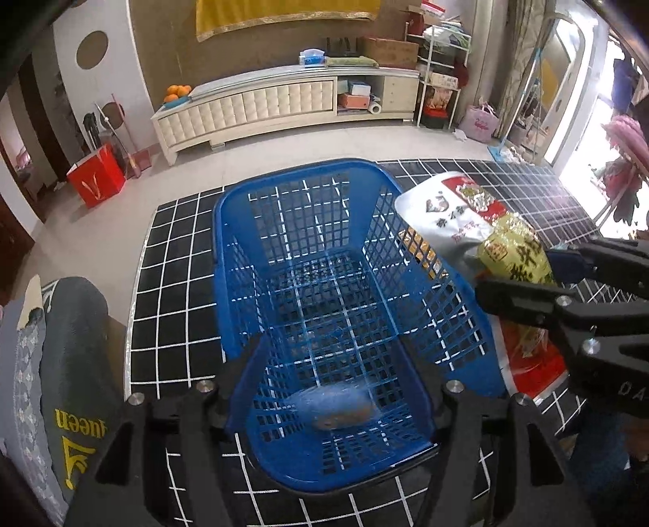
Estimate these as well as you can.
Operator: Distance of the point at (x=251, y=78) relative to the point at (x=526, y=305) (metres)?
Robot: The distance is about 1.521 metres.
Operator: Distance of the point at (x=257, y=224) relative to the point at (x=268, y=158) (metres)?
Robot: The distance is about 1.104 metres.
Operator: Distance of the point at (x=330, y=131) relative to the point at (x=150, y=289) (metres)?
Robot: The distance is about 1.414 metres.
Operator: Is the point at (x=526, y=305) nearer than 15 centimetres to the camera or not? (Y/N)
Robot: Y
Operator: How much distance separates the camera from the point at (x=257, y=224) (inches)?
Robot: About 10.9 inches.
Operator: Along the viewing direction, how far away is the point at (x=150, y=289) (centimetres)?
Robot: The point at (x=150, y=289) sits about 30.6 centimetres away.
